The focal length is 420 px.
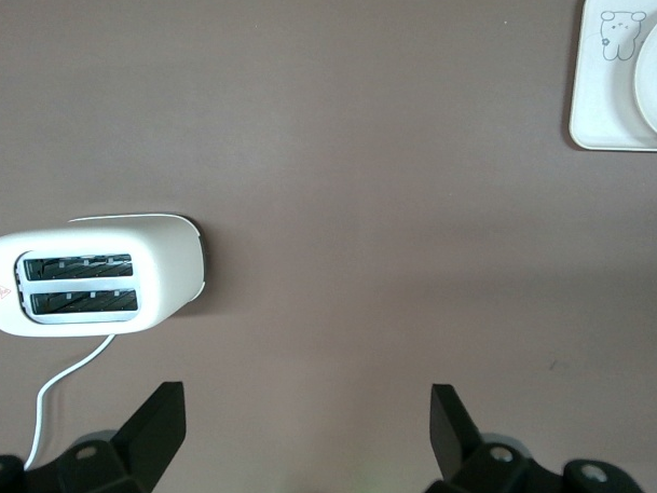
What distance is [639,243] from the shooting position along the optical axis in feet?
2.02

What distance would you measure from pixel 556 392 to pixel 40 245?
0.76 m

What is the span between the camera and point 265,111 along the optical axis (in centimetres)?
60.1

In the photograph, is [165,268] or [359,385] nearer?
[165,268]

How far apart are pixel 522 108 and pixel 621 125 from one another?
0.470 feet

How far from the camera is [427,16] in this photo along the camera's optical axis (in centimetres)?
57.4

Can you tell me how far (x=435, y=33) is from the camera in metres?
0.58

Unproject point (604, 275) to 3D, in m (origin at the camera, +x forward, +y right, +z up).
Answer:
(0.625, 0.419, -0.044)

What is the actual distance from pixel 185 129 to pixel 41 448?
58.7cm

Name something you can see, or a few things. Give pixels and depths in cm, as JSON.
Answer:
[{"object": "tray", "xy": [605, 84], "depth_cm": 57.7}, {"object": "toaster", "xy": [92, 287], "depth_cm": 51.0}]

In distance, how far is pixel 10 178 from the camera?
62.8 cm

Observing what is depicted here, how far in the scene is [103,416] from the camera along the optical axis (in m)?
0.69

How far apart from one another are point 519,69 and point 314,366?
0.53 m

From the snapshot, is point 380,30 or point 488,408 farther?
point 488,408

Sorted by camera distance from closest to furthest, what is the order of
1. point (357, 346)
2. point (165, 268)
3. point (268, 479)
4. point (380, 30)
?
point (165, 268)
point (380, 30)
point (357, 346)
point (268, 479)

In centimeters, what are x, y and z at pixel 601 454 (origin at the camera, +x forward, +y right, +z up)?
(67.3, 44.8, -34.2)

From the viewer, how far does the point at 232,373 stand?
0.67 meters

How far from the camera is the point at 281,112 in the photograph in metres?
0.60
